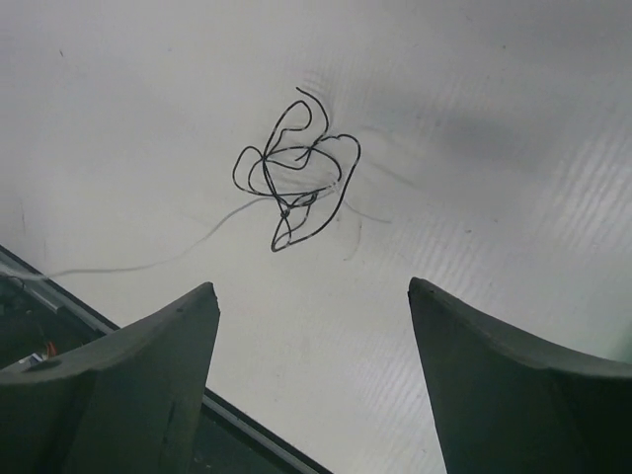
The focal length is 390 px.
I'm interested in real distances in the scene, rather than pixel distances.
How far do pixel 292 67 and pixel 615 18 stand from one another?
17.0 cm

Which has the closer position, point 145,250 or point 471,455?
point 471,455

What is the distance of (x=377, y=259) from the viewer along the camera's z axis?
0.864 feet

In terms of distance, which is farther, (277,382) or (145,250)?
(145,250)

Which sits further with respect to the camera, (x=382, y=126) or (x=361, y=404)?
(x=361, y=404)

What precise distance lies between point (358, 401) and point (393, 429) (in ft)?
0.11

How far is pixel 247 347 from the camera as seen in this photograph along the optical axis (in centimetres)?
34.8

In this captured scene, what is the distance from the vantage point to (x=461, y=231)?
233 mm

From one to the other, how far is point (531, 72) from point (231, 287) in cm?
26.3

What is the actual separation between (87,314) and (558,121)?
1.632ft

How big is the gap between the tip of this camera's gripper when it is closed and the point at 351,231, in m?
0.12

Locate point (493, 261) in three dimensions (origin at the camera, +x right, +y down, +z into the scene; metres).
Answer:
(0.105, 0.011, 0.229)

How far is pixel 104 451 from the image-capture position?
70 millimetres

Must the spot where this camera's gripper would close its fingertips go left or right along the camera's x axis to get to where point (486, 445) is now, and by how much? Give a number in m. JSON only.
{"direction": "right", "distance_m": 0.039}

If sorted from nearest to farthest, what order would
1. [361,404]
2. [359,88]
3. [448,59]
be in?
[448,59] → [359,88] → [361,404]

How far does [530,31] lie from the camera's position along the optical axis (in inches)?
7.41

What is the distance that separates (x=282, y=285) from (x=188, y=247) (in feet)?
0.33

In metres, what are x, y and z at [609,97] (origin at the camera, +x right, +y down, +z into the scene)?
(0.140, -0.069, 0.182)

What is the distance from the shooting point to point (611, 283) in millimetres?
205

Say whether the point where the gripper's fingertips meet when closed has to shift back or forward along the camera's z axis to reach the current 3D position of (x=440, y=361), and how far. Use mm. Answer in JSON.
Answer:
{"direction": "back", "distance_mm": 35}

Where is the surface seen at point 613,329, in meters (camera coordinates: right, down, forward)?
(0.164, 0.048, 0.211)

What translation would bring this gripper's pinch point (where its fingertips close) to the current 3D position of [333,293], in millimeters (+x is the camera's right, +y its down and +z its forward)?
(13, 21, 139)

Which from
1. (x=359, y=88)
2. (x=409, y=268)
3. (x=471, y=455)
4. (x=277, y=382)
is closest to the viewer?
(x=471, y=455)

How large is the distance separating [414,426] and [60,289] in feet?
1.43

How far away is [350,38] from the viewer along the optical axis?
228 millimetres

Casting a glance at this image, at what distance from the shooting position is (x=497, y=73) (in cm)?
20.0

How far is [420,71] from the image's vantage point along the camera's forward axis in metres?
0.22
